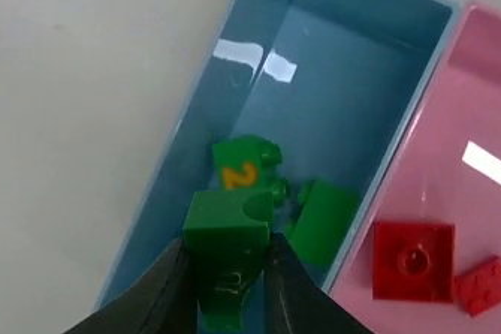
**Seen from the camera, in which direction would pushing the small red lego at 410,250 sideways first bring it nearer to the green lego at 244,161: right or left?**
left

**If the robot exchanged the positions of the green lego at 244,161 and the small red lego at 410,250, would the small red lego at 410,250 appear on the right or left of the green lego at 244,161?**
left

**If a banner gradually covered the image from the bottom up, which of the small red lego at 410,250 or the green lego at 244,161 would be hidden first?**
the small red lego

